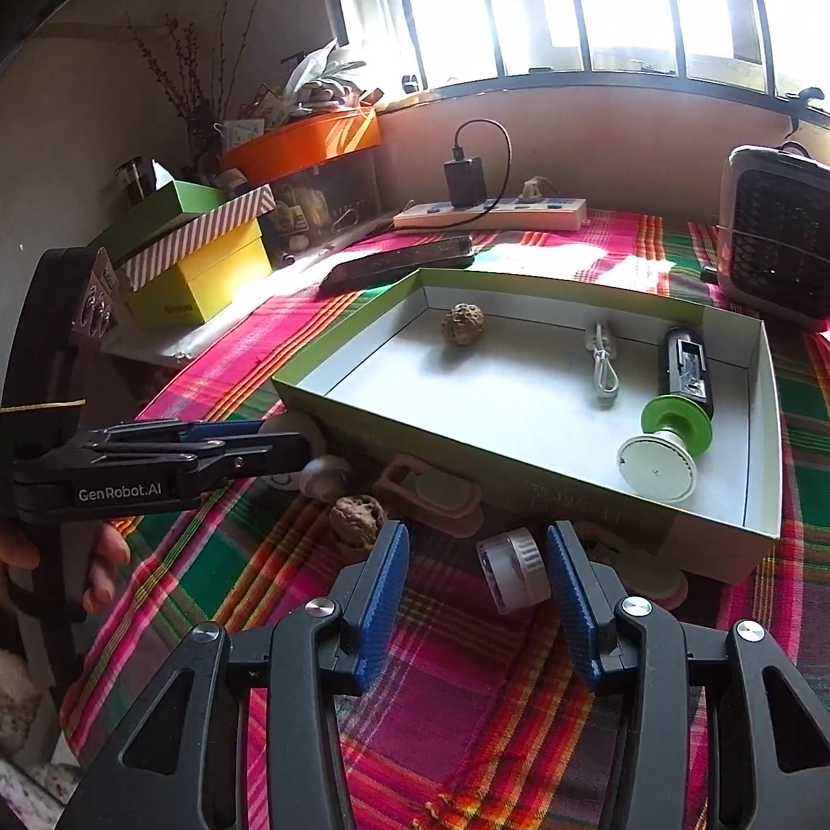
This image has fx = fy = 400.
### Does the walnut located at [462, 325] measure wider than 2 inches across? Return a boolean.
false

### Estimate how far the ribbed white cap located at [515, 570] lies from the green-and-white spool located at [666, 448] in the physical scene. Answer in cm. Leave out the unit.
7.2

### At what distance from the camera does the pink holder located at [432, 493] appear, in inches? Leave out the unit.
5.8

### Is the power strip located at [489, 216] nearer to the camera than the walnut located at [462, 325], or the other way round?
walnut

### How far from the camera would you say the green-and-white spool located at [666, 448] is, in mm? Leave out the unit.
136

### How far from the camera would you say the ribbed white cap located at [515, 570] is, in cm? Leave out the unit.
11.9

